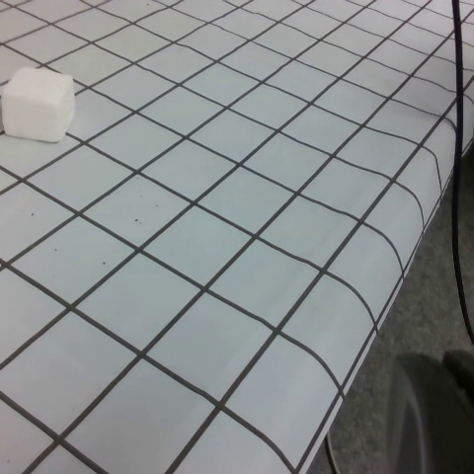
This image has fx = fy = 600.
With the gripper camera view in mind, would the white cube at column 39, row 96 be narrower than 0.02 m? No
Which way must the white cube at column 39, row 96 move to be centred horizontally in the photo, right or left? right
